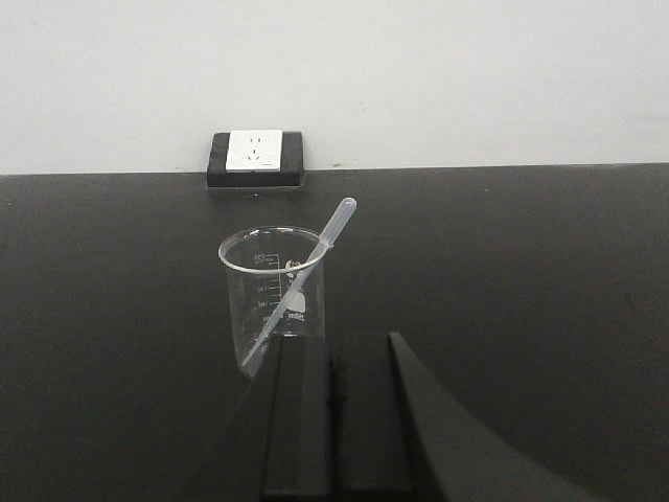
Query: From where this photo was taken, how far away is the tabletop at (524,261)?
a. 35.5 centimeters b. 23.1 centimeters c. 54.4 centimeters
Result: c. 54.4 centimeters
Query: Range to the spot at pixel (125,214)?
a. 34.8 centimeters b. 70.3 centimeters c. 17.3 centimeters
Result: b. 70.3 centimeters
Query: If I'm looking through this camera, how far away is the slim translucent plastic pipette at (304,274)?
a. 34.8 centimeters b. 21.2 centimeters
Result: a. 34.8 centimeters
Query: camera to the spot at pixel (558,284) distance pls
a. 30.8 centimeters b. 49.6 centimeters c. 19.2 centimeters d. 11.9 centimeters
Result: b. 49.6 centimeters
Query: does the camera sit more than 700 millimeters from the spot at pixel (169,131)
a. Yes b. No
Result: a. Yes
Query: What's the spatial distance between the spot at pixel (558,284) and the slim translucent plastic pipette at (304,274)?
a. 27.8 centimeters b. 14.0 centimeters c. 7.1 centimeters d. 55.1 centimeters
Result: a. 27.8 centimeters
